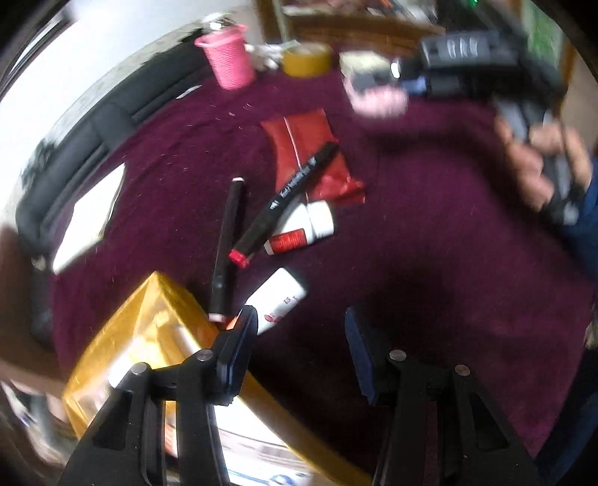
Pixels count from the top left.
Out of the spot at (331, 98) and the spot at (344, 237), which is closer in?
spot at (344, 237)
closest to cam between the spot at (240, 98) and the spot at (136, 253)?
spot at (136, 253)
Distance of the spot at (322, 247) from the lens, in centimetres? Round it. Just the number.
19
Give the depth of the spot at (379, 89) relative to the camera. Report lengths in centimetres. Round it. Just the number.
13
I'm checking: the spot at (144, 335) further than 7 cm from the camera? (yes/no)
yes
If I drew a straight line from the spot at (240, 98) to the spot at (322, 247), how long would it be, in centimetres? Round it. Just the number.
34
